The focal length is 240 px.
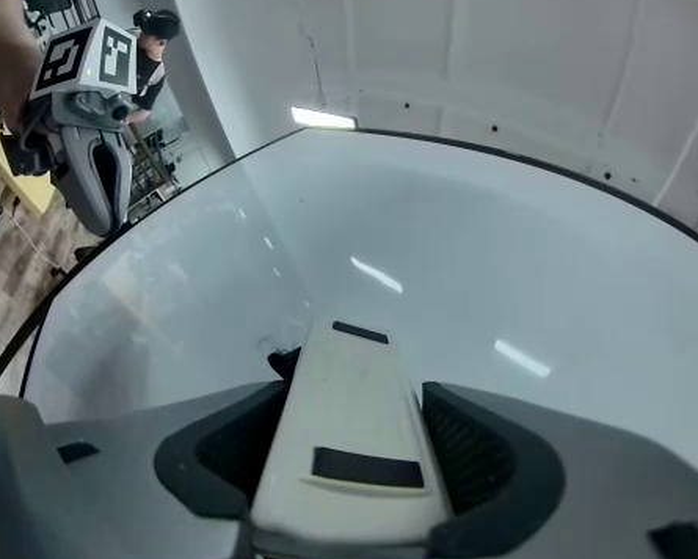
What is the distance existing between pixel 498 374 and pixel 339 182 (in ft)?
1.025

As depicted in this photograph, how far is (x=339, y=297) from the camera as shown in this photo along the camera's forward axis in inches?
7.91

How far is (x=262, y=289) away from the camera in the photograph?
22.6 cm

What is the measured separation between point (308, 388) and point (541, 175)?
37.9 cm

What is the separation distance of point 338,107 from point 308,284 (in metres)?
4.017

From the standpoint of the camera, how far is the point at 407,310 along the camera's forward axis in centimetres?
17.9

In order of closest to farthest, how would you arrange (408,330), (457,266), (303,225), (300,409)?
(300,409), (408,330), (457,266), (303,225)

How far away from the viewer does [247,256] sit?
26.8 cm

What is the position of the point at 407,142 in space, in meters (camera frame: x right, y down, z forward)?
(0.109, -0.258, 0.401)

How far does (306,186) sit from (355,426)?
0.353 meters

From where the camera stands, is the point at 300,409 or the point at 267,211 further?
the point at 267,211

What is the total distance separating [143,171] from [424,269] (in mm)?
5560

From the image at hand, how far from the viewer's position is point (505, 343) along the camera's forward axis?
144mm

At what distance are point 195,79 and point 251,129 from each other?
1274 mm

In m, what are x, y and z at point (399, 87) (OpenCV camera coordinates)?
(0.592, -2.278, 2.311)

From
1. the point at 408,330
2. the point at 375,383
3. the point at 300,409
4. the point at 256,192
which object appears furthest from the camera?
the point at 256,192

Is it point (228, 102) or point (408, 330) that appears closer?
point (408, 330)

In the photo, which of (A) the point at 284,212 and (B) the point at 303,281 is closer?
(B) the point at 303,281

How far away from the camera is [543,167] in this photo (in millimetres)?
263

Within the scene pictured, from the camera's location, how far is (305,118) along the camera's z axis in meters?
2.658

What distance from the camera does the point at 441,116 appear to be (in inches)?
86.45

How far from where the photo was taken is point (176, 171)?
4.712 m

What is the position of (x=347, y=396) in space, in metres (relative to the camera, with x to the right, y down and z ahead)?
(-0.001, 0.044, 0.086)
